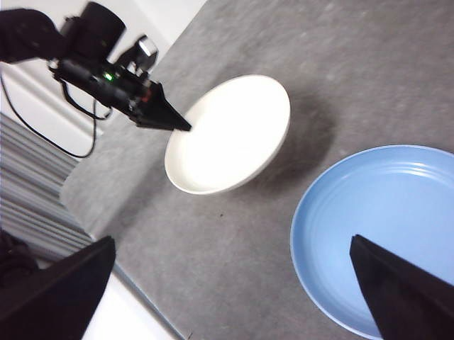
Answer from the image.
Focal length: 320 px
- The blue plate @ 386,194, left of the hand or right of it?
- Right
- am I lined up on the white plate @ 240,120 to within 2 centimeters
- No
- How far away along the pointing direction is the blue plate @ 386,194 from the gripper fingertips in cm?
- 20.5 centimeters
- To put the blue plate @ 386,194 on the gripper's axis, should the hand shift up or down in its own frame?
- Down
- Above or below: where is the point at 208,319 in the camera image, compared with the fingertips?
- Below
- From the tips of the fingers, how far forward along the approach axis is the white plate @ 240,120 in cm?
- 35.2 centimeters
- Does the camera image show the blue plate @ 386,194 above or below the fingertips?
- Above
